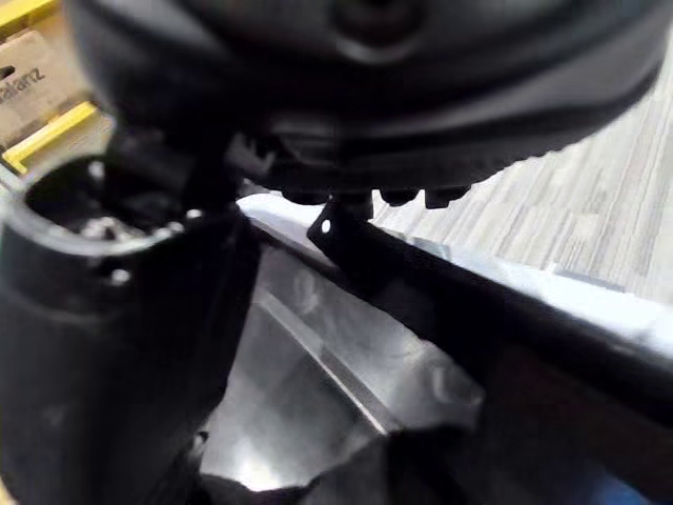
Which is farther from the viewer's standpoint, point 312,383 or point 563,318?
point 312,383

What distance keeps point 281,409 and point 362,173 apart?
0.394ft

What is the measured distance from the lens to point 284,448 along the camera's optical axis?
0.133 m

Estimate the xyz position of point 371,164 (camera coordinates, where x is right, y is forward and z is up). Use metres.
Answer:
(0.005, 0.060, 0.018)

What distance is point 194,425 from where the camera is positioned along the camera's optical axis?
62 mm

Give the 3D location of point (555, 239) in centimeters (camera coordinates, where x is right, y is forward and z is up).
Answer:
(50.1, 75.1, 5.0)

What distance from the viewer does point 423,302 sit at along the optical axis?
112 mm

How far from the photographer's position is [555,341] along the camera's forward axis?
92mm

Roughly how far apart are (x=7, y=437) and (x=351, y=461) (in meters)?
0.093

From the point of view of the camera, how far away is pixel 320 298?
16.5 centimetres

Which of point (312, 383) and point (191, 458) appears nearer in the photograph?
point (191, 458)

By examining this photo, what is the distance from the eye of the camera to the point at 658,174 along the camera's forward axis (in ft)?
2.422

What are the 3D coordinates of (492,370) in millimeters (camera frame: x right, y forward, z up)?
(46, 98, -34)

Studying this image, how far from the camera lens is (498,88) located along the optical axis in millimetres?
48

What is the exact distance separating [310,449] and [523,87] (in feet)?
0.442

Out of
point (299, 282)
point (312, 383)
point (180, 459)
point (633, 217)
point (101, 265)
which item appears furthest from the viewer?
point (633, 217)

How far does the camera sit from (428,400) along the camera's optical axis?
0.109m

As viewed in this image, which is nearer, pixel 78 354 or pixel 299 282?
pixel 78 354

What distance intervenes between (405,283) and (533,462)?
2.47 inches

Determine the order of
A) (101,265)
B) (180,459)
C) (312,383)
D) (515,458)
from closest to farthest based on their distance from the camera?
(101,265)
(180,459)
(515,458)
(312,383)

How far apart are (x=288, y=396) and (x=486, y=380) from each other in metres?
0.087

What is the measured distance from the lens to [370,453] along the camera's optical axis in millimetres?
107
